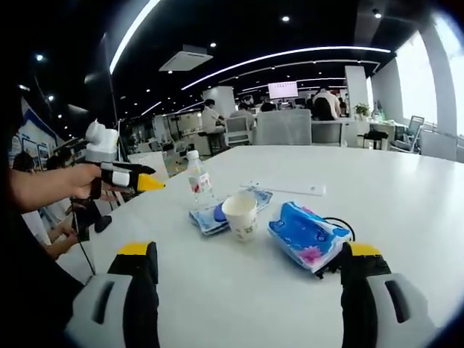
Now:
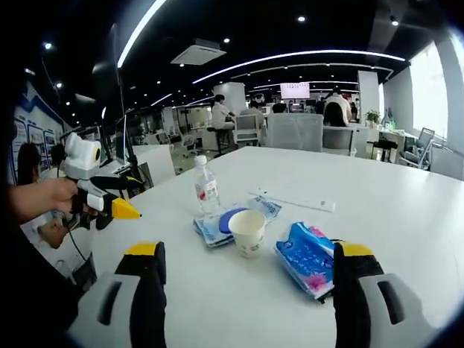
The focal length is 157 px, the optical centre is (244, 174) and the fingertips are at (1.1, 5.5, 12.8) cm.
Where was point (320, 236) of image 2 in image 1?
[312, 214]
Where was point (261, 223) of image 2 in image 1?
[252, 204]
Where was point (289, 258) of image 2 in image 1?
[282, 236]
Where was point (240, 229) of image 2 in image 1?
[233, 210]
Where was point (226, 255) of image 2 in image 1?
[221, 241]
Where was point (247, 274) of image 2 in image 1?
[243, 257]
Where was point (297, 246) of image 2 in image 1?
[289, 223]
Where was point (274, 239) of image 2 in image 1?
[267, 220]
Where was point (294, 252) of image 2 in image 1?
[287, 230]
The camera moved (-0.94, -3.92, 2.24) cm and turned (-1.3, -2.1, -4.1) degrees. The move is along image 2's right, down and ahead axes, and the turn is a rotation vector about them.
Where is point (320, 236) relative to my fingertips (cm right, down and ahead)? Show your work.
Same point in image 1: (312, 214)
Lens distortion: too large to triangulate
Estimated depth ≈ 28.8 cm
Right of the camera ≈ 16.2 cm
Down from the camera ≈ 13.3 cm
Offset = (right, down, depth) − fingertips = (16.2, 13.3, 28.8) − (1.1, 5.5, 12.8) = (15.1, 7.8, 16.0) cm
Between the fingers? no
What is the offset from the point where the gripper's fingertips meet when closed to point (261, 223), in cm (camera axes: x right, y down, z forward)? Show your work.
Same point in image 1: (252, 204)
Lens distortion: small
Without the rotation = (252, 204) rotated by (1.3, 2.1, 4.1) degrees = (256, 201)
Parallax in y = 201 − 223 = -22 px
Pixels from centre = 201 − 174 = 27 px
Depth = (focal length × move down − pixels from centre × move ahead) / parallax = (157 × (-3.92) − 27 × 2.24) / (-22) = (-615.44 − 60.48) / (-22) = -675.92 / (-22) = 30.7 cm
Right of the camera ≈ 3.4 cm
Down from the camera ≈ 10.0 cm
Offset = (right, down, depth) − fingertips = (3.4, 10.0, 30.7) − (1.1, 5.5, 12.8) = (2.3, 4.5, 17.9) cm
Between the fingers? no
